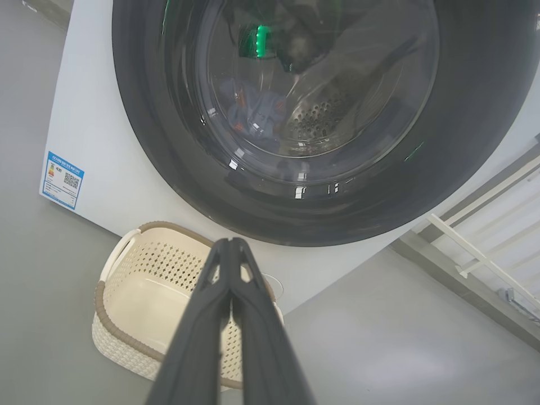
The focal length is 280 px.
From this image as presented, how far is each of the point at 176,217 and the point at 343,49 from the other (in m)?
0.365

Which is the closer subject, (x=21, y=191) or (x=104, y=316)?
(x=104, y=316)

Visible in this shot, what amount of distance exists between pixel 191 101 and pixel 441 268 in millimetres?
1564

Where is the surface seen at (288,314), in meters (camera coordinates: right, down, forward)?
(0.043, 0.277, 0.685)

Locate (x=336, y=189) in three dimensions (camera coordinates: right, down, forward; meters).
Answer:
(0.094, -0.018, 0.405)

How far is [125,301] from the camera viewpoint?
46.8cm

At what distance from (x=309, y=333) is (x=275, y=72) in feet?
1.965

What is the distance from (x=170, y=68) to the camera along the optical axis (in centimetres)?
32.1

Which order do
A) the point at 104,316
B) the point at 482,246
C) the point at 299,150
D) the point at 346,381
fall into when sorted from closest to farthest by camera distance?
the point at 104,316 → the point at 299,150 → the point at 346,381 → the point at 482,246

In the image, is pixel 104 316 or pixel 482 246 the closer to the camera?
pixel 104 316

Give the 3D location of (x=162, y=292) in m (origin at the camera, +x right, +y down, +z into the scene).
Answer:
(-0.213, 0.181, 0.524)

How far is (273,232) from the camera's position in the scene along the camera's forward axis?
42.3cm

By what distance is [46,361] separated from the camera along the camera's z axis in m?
0.340

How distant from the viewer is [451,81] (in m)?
0.318

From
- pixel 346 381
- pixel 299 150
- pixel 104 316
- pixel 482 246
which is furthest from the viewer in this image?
pixel 482 246

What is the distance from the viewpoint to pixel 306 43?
326 mm

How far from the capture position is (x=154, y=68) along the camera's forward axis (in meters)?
0.314

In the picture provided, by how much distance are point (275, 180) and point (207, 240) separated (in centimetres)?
18.4

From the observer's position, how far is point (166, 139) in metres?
0.360

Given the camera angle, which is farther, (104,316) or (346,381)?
(346,381)

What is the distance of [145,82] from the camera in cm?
32.0

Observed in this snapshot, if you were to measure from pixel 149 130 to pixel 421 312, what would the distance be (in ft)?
3.926

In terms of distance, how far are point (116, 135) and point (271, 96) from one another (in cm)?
24.3
